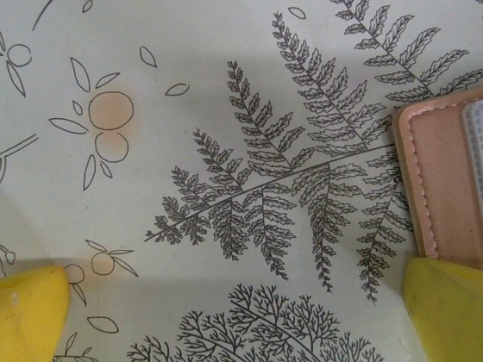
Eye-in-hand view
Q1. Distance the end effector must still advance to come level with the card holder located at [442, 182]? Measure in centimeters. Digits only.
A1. 0.7

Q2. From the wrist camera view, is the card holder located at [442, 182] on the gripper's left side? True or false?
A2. False.

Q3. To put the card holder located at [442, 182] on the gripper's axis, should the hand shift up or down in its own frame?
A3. up

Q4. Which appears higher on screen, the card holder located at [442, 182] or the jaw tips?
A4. The card holder located at [442, 182].

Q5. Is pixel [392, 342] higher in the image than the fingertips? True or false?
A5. False.

